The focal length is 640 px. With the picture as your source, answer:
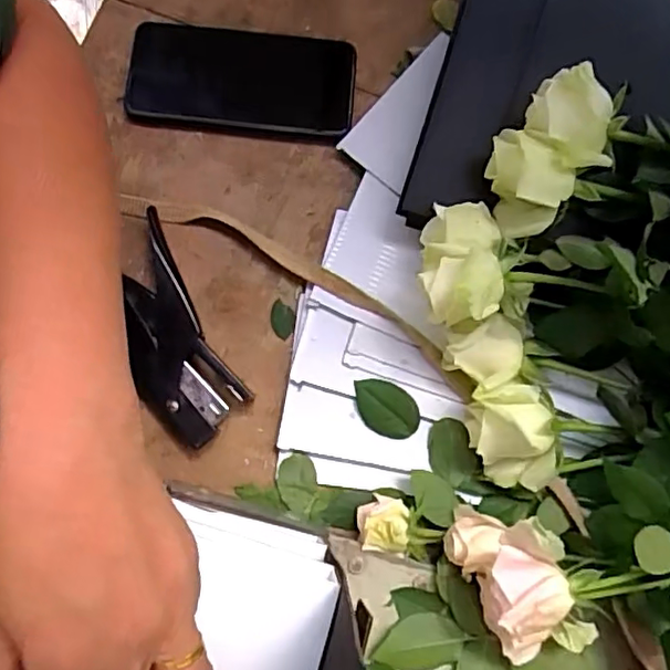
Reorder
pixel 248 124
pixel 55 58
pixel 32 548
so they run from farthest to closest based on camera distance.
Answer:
pixel 248 124 > pixel 55 58 > pixel 32 548

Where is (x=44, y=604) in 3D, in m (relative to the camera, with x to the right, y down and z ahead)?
(-0.099, 0.091, 0.223)

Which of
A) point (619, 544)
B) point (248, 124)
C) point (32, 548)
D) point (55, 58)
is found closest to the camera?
point (32, 548)

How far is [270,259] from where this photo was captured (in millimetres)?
434

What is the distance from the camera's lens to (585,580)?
0.351m

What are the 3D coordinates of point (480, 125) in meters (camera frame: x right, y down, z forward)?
(0.104, -0.151, 0.455)

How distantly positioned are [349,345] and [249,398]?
0.073 metres

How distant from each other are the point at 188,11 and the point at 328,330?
270 mm

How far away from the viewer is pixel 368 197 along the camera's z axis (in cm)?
44.0

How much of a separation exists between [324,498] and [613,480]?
0.556 ft

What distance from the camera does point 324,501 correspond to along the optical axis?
421 millimetres

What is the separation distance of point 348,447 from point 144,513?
19.3cm

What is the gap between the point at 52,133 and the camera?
275mm

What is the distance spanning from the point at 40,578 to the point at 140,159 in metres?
0.292

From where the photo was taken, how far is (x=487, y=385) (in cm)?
39.4

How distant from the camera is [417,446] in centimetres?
42.4

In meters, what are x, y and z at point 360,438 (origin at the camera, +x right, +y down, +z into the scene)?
(0.016, 0.066, 0.424)

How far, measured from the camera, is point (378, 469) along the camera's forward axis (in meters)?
0.424

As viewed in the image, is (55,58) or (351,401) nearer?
(55,58)

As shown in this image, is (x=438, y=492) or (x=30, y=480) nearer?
(x=30, y=480)

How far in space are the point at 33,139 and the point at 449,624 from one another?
1.135 feet

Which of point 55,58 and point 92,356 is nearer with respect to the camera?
point 92,356

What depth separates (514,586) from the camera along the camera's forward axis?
0.350 m
